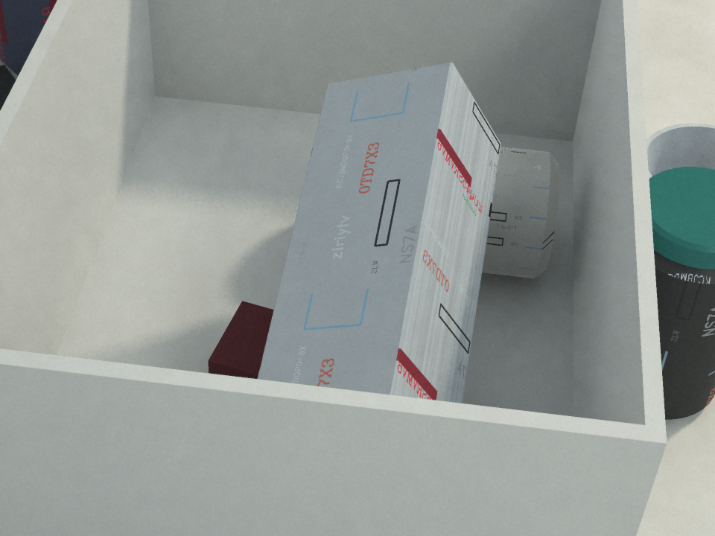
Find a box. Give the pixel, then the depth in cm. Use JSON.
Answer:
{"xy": [388, 240], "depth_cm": 60.9}

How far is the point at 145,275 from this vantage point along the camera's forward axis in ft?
2.550

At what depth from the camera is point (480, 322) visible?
0.762m

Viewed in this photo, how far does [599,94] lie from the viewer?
76.6 cm

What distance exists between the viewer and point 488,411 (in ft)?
1.629

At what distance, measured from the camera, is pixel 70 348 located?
0.733m

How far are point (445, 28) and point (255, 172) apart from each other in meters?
0.151

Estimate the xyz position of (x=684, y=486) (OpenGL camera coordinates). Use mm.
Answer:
(170, -114, -688)

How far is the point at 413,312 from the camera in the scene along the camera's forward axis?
23.17 inches

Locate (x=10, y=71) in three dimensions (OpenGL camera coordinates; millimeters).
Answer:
(-241, 137, -920)

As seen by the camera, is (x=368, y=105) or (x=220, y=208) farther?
(x=220, y=208)

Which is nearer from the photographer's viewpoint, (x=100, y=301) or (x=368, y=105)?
(x=368, y=105)

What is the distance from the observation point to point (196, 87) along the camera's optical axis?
2.929ft

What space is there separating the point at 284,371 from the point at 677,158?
30.5 centimetres

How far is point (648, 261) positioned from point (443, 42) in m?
0.326

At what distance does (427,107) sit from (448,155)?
0.086 ft

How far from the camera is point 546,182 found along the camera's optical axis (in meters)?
0.742

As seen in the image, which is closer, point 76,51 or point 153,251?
point 76,51
